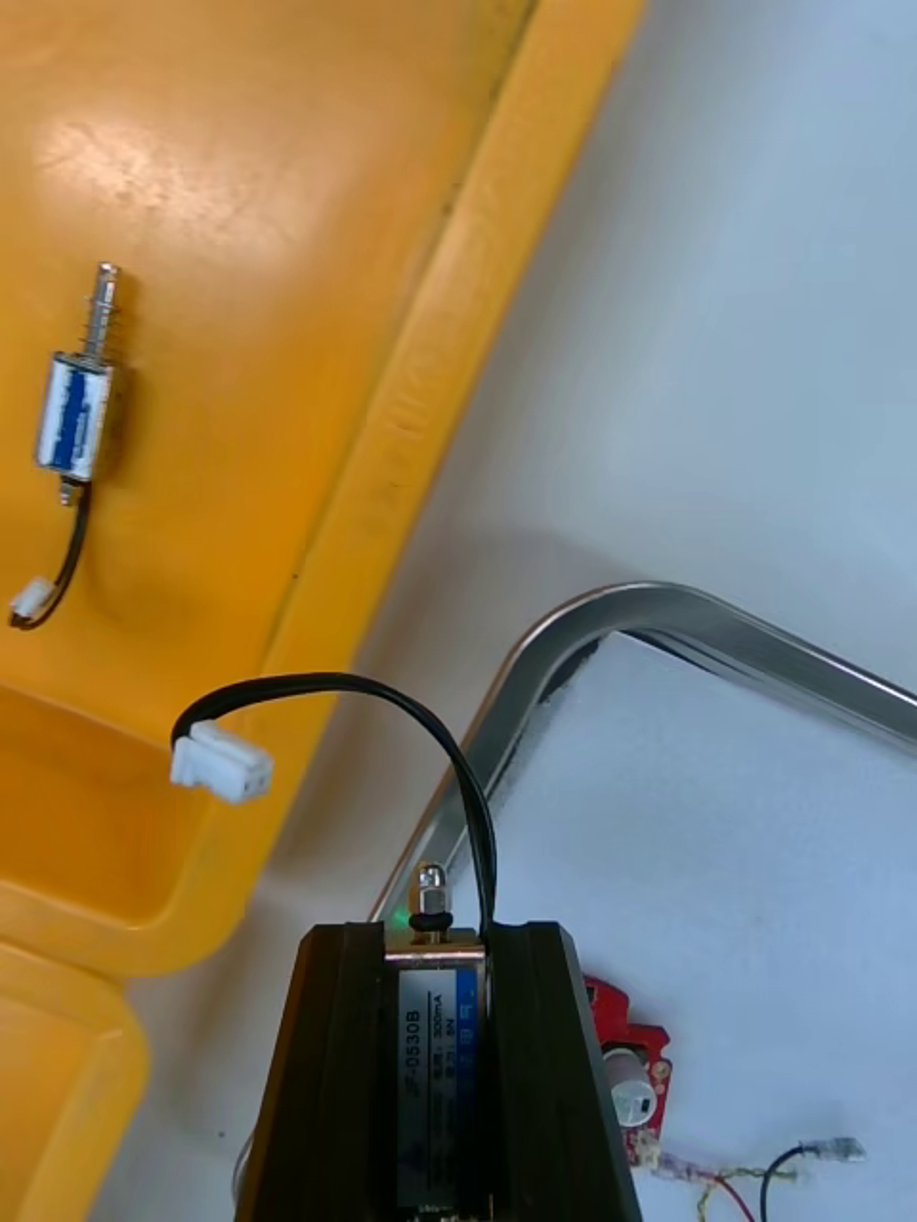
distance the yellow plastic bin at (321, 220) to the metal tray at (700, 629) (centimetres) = 14.2
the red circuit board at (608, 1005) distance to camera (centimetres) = 24.7
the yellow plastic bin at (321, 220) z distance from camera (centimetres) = 19.1
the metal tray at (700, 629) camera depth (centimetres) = 19.0
